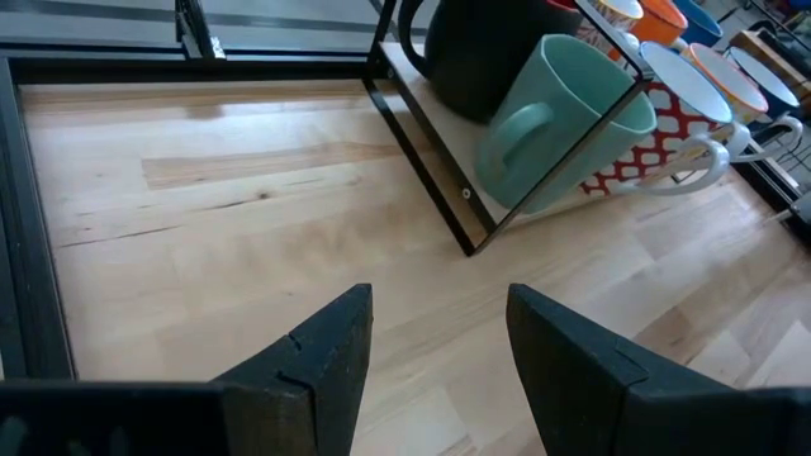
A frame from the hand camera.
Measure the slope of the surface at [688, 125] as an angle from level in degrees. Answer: 90
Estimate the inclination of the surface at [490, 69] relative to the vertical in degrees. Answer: 5
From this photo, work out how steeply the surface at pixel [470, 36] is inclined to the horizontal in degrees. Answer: 90
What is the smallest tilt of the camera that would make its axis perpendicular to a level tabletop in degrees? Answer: 41
